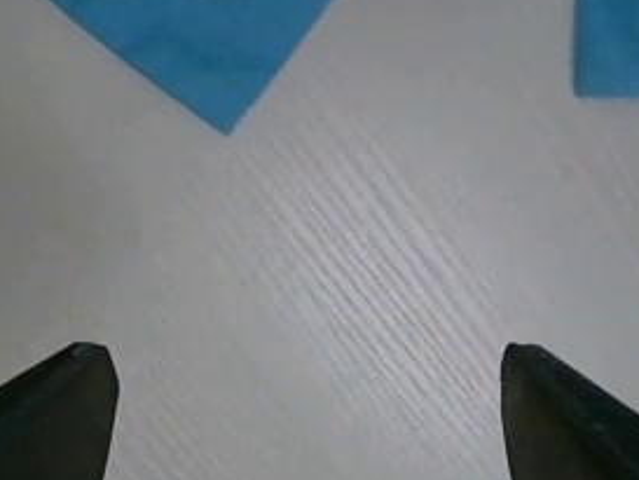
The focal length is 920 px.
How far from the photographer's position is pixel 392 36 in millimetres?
267

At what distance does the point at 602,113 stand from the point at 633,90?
0.012m

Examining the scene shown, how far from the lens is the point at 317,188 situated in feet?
0.871

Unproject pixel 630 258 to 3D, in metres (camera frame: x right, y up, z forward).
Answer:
(0.105, -0.006, 0.305)

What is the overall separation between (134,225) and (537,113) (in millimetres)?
129

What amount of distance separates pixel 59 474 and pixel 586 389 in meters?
0.070

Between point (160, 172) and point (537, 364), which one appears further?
point (160, 172)

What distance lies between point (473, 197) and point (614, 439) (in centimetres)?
18.9

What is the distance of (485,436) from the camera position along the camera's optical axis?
295 millimetres

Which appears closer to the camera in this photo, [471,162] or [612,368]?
[471,162]

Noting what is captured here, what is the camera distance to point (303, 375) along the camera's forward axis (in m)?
0.271

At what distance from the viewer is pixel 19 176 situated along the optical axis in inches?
9.37

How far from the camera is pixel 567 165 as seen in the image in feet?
0.960

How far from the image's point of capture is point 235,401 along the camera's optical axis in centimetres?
26.5

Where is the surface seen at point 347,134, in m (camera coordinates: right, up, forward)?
(0.008, 0.030, 0.266)

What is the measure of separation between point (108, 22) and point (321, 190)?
0.074 metres

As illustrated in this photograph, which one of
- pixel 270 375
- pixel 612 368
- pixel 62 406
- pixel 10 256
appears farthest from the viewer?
pixel 612 368

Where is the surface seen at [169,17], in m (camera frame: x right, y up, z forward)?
(-0.039, 0.059, 0.244)

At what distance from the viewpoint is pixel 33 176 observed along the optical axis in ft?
0.784

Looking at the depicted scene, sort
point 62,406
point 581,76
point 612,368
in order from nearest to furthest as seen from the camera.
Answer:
point 62,406, point 581,76, point 612,368

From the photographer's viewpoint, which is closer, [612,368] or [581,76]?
[581,76]

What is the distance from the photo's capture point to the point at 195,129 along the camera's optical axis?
25.2cm
